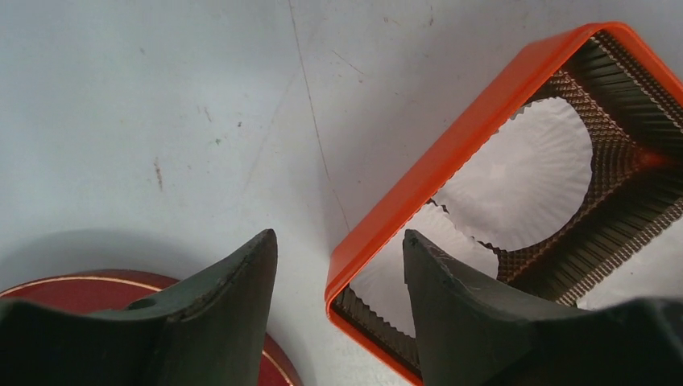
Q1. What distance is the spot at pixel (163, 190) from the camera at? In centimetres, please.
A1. 23

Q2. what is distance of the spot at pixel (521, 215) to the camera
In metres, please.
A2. 0.21

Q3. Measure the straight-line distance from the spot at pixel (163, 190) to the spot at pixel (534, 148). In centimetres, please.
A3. 24

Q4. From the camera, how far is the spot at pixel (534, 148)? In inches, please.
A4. 8

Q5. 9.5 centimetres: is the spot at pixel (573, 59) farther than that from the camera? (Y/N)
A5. Y

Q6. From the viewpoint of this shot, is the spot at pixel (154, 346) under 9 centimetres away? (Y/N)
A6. Y

